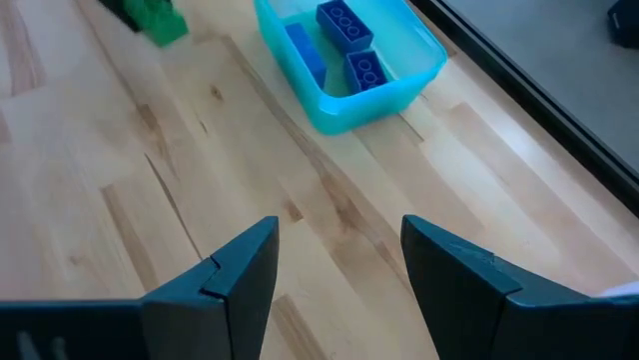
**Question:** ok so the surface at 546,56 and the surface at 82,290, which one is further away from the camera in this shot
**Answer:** the surface at 546,56

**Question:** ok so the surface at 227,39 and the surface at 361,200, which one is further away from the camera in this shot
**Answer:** the surface at 227,39

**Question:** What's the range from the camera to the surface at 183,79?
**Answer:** 0.324 meters

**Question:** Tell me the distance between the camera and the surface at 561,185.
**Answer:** 0.315 meters

